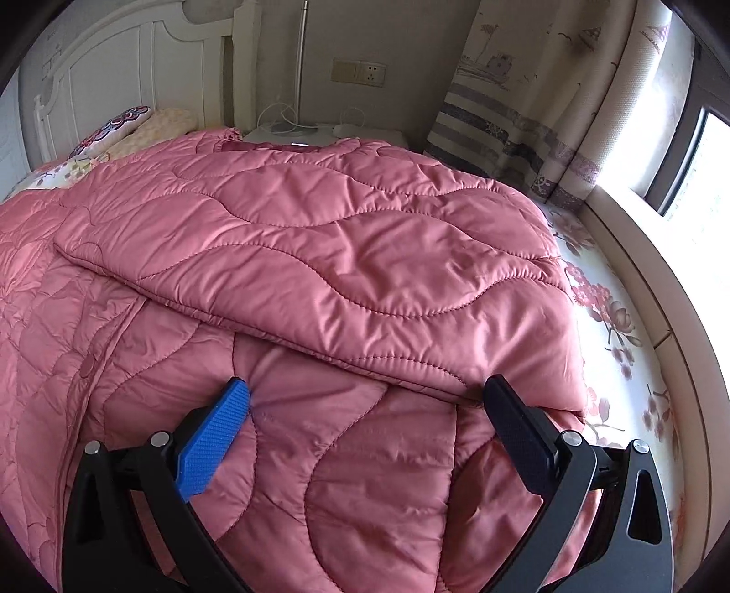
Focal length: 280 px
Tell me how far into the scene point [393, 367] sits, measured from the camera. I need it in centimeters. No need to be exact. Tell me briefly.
From the viewpoint of this photo, point [393, 367] is 10 centimeters away.
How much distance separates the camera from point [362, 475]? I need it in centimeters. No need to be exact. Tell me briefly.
From the lens, point [362, 475] is about 9 centimeters away.
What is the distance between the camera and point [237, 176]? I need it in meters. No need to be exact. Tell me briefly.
Measured from the camera, point [237, 176] is 0.17 meters away.
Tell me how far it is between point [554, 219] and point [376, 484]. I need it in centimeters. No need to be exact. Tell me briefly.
The direct distance between point [554, 219] and point [376, 484] works out to 36 centimeters.
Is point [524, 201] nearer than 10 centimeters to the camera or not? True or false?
False
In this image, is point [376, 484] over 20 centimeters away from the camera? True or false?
False
